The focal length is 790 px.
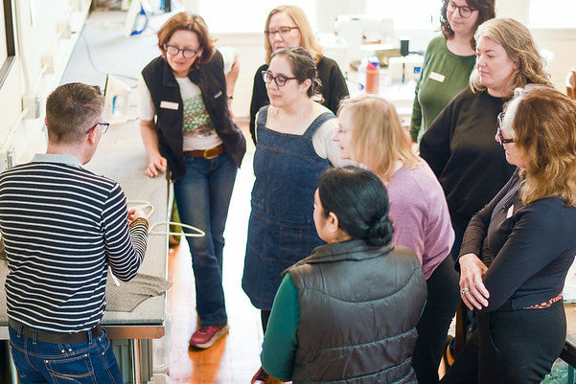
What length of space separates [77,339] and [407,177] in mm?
1128

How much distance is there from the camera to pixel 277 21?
3.55 metres

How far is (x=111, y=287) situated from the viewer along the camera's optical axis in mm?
2596

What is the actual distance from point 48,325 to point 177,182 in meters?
1.46

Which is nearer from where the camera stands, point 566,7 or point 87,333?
point 87,333

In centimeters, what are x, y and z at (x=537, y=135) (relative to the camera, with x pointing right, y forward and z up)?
(70, 223, 16)

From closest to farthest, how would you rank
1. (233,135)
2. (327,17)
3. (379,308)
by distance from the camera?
(379,308) < (233,135) < (327,17)

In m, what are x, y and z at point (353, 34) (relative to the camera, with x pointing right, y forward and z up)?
(0.47, 5.68, 1.13)

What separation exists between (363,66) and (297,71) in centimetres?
256

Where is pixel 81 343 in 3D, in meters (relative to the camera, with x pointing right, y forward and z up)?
(-0.58, 2.20, -0.42)

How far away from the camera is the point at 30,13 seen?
142 inches

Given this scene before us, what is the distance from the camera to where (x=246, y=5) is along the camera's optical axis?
7255 mm

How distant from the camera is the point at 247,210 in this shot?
549 centimetres

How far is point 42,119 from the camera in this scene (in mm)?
3744

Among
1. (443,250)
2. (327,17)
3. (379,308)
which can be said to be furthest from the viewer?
(327,17)

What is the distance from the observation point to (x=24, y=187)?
81.2 inches

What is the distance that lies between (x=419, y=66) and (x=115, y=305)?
3.61 m

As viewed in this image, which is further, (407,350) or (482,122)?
(482,122)

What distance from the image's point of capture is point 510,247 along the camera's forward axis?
7.45 feet

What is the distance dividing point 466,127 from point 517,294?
3.05 ft

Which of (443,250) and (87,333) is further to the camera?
(443,250)

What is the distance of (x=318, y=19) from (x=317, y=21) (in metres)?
0.02

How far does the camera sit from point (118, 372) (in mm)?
2355
